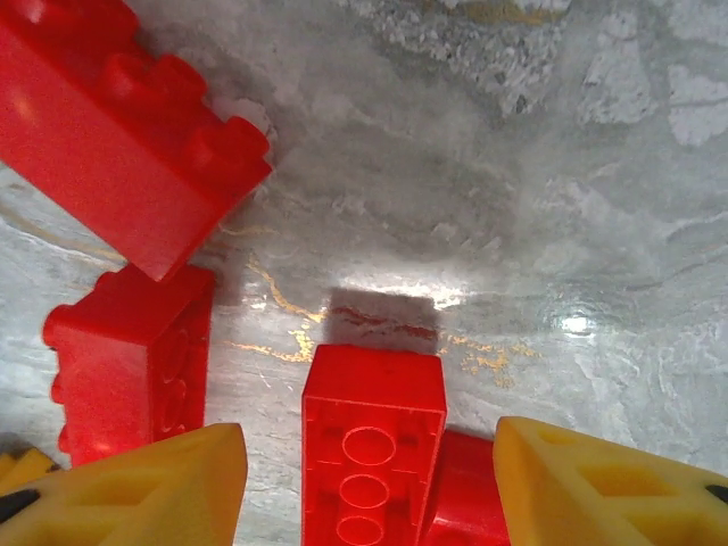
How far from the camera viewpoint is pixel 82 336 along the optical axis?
0.08m

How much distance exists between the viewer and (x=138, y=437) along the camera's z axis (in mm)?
94

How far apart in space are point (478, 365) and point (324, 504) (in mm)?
54

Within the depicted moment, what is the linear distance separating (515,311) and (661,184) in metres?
0.04

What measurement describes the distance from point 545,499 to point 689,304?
0.07 m

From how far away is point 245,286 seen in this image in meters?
0.11

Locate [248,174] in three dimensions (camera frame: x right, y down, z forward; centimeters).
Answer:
(-2.1, -1.8, 8.1)

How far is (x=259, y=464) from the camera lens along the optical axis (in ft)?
0.47

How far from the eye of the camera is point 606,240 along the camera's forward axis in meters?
0.10

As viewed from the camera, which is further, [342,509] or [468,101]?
[342,509]

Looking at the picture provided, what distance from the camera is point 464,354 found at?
0.12m

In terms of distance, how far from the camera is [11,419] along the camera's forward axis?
142 millimetres

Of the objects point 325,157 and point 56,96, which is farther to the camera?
point 325,157

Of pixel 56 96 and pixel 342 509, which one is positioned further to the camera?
pixel 342 509

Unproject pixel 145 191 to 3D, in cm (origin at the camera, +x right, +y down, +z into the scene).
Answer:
(-3.5, -1.3, 7.0)

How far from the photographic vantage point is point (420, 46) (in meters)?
0.09

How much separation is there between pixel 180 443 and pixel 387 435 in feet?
0.14

